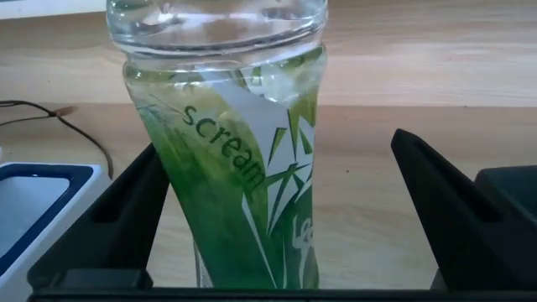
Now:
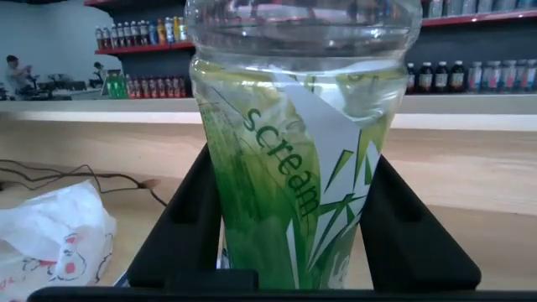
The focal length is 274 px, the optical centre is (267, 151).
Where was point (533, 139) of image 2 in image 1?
[494, 15]
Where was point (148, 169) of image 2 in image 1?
[61, 96]
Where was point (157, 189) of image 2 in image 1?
[72, 116]
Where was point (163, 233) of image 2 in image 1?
on the gripper
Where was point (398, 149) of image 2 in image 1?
[346, 41]
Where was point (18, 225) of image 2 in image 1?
out of view
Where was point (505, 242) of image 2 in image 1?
[454, 134]
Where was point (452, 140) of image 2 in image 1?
[407, 24]
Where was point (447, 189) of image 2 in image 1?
[399, 85]
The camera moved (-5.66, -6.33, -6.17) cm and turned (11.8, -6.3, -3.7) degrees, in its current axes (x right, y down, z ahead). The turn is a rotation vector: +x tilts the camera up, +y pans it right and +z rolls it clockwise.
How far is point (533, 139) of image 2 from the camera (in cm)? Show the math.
Match in image 1: (494, 15)
Lens distortion: small
With the camera's turn undone = (494, 15) rotated by (-11.8, 6.3, 3.7) degrees = (537, 85)
Disparity in y = 85 - 139 = -54 px
Pixels from centre = 85 - 151 = -66 px
Depth = (focal length * move down - pixels from centre * move ahead) / disparity = (274 * (-6.33) - (-66) * (-6.17)) / (-54) = (-1734.42 - 407.22) / (-54) = -2141.64 / (-54) = 39.7 cm
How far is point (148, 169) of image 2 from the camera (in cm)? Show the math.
Match in image 1: (61, 96)
Lens distortion: small
With the camera's turn undone = (61, 96) rotated by (-11.8, 6.3, 3.7) degrees = (110, 144)
Disparity in x = 110 - 148 = -38 px
Pixels from centre = 110 - 267 = -157 px
Depth = (focal length * move right - pixels from centre * move ahead) / disparity = (274 * (-5.66) - (-157) * (-6.17)) / (-38) = (-1550.84 - 968.69) / (-38) = -2519.53 / (-38) = 66.3 cm
